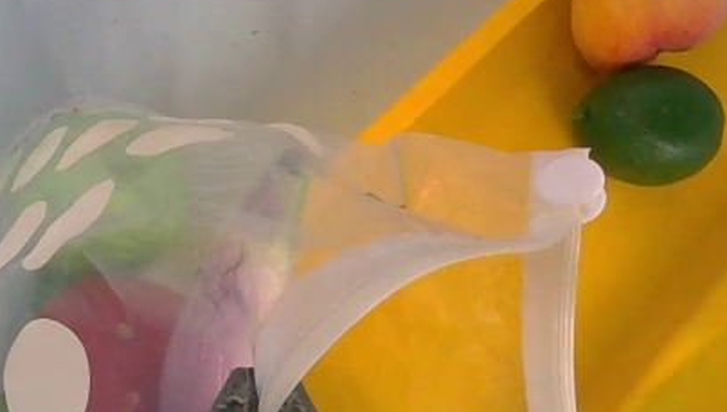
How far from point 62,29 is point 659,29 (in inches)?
12.41

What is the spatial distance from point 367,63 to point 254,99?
0.07 metres

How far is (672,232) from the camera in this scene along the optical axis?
20.13 inches

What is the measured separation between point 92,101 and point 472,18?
22.8 cm

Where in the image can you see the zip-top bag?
[49,281]

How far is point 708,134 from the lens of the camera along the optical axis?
17.91 inches

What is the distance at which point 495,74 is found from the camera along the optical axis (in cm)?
47.0

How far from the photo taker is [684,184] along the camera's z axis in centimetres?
52.3

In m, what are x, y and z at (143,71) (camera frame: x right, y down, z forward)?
(-0.108, -0.065, 0.376)

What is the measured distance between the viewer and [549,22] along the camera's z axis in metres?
0.50

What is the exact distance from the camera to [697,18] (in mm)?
456

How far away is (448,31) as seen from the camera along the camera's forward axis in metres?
0.46

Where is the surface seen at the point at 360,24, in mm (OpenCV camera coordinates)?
(-3, -98, 438)

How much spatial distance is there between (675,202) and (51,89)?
15.04 inches

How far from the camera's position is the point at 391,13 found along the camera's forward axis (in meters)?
0.45
